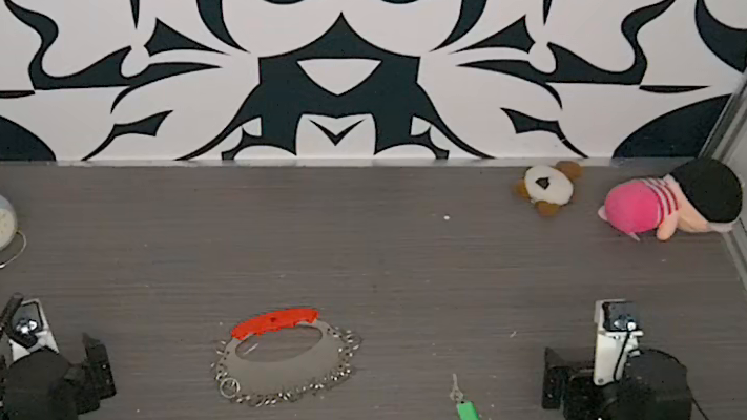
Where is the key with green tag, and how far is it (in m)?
(469, 415), 0.973 m
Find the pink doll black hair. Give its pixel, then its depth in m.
(701, 194), 1.120 m
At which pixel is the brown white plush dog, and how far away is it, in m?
(547, 189), 1.182 m
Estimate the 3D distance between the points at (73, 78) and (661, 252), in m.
0.889
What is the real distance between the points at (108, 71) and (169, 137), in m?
0.145
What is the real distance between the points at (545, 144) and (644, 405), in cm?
60.5
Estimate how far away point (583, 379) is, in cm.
87.3
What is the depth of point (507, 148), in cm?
127.7
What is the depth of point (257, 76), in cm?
116.8
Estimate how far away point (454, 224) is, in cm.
118.5
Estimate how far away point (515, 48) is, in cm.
114.4
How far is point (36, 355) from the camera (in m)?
0.769
